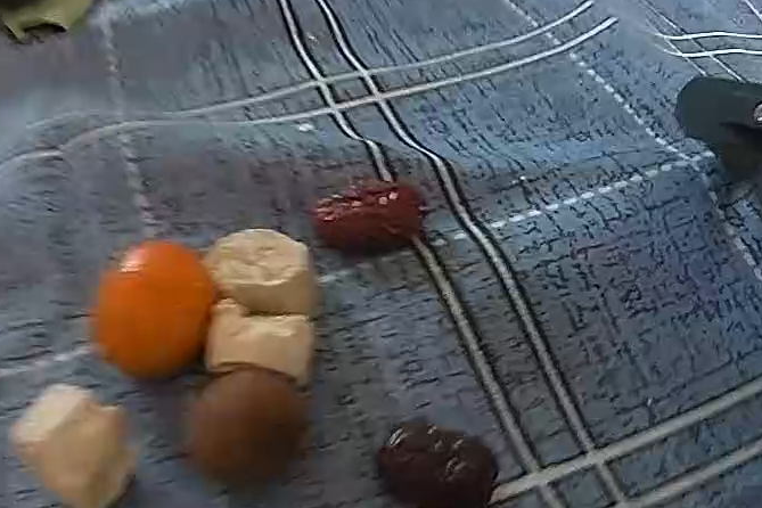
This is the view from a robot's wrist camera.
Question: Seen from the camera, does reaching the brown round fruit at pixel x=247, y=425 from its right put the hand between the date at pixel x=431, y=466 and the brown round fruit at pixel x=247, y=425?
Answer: yes

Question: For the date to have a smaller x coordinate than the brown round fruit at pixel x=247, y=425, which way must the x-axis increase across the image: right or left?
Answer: left

